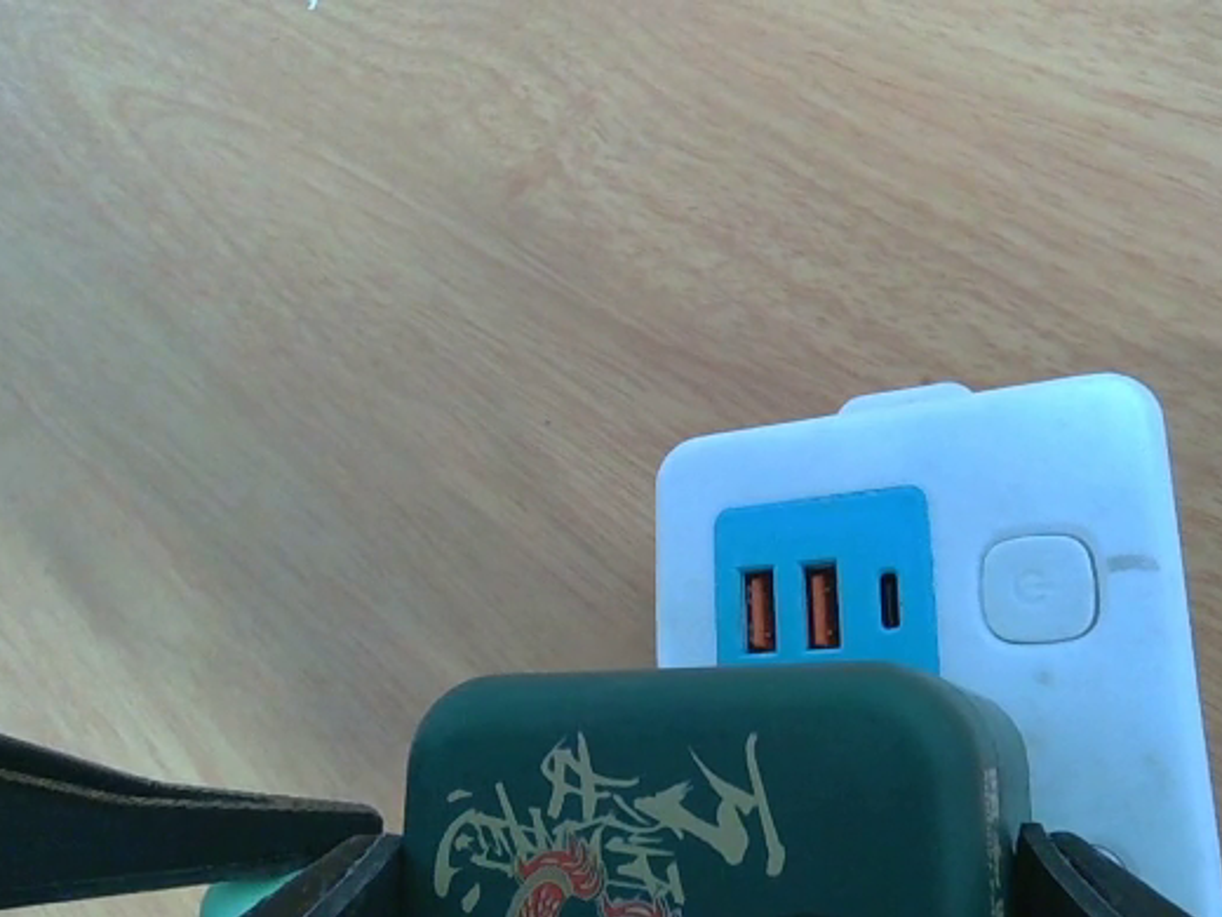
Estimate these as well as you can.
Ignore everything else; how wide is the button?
15 millimetres

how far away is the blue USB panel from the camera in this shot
140 millimetres

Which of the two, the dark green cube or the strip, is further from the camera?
The strip

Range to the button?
127 millimetres

